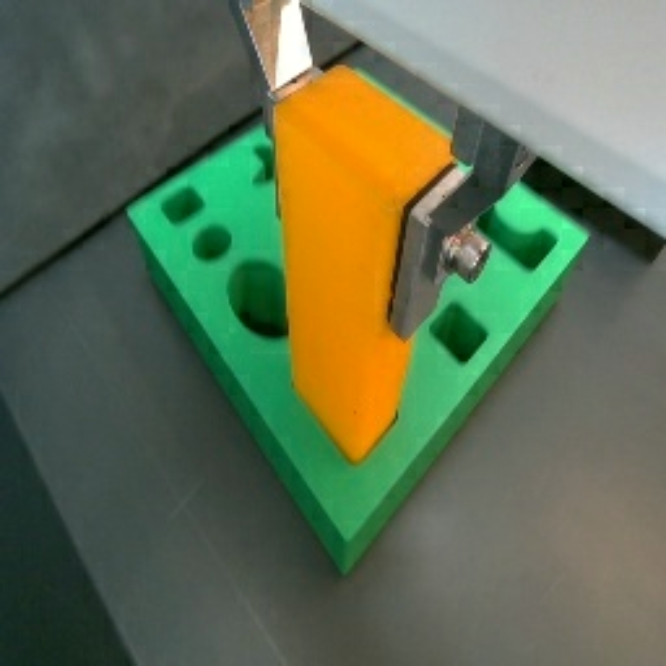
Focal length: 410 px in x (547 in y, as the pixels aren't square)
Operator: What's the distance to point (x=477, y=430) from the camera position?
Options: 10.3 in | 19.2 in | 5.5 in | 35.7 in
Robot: 10.3 in
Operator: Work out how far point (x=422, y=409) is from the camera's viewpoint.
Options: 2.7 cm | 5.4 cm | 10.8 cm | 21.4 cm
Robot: 21.4 cm
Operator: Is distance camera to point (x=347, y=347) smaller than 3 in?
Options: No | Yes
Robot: No
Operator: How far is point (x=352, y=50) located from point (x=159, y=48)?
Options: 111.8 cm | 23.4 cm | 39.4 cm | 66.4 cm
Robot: 23.4 cm
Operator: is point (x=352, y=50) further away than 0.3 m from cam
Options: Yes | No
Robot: Yes
